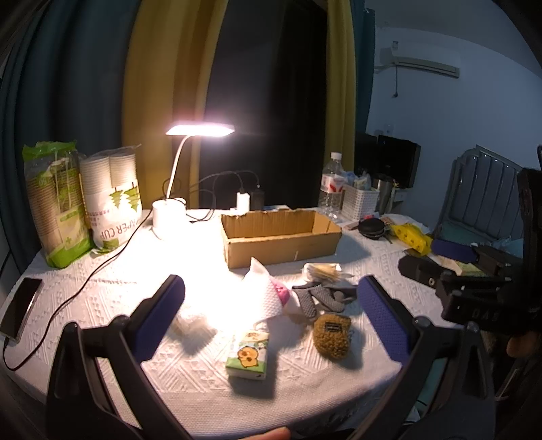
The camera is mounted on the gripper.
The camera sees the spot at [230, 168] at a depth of 37.8 inches.
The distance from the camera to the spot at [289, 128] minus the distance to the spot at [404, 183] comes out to -23.4 inches.
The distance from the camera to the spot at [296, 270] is 16.4 inches.
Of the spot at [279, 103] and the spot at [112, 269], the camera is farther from the spot at [279, 103].
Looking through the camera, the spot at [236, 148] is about 36.9 inches away.
